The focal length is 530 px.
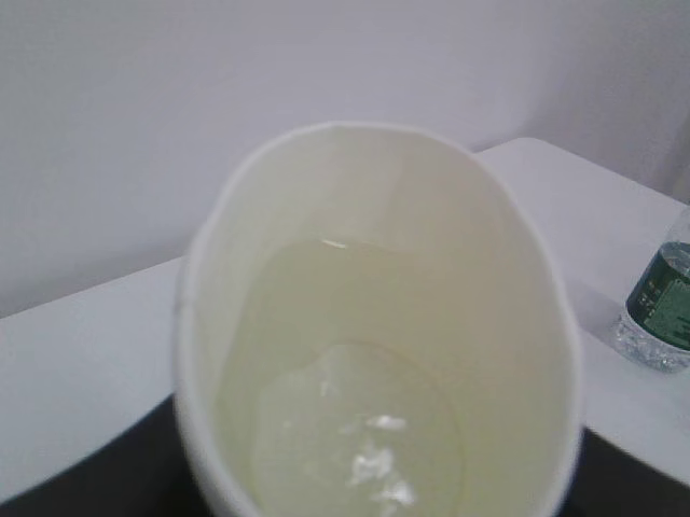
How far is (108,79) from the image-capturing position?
1.000ft

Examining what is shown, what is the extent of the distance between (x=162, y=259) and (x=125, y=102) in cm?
14.1

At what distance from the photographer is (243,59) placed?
357 mm

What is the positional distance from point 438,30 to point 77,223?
1.159 ft

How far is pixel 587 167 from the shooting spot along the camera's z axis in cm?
68.8

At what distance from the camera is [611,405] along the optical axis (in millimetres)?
361

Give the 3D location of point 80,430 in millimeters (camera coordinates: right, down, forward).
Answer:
(-144, 103, 291)

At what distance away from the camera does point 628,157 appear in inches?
42.04

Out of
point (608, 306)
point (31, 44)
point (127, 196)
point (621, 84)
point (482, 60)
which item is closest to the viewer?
point (31, 44)

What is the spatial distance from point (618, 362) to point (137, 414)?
1.095 ft

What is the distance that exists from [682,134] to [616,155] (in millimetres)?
322

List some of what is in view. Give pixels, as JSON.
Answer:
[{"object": "cup", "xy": [377, 269]}]

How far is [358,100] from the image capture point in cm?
46.1

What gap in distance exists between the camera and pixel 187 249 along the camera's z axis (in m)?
0.431

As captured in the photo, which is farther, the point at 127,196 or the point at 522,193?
the point at 522,193

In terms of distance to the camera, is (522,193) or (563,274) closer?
(563,274)

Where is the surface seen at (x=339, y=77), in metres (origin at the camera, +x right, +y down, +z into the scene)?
(-0.005, -0.132, 0.427)

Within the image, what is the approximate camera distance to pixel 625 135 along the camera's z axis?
3.249 ft
